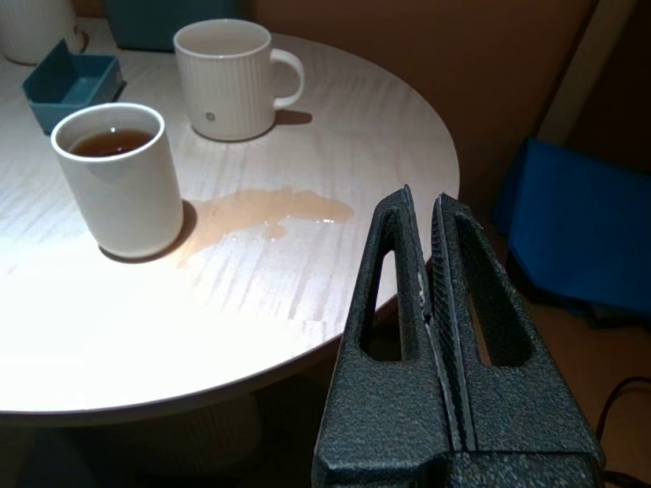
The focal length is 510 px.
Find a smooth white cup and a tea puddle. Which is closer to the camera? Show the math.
Smooth white cup: pixel (117, 178), depth ~ 33.5 cm
Tea puddle: pixel (262, 210), depth ~ 44.9 cm
Compare the depths: 33.5 < 44.9
Closer to the camera: smooth white cup
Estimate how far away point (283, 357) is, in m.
0.340
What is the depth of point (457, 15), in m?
0.749
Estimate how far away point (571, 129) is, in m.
0.863
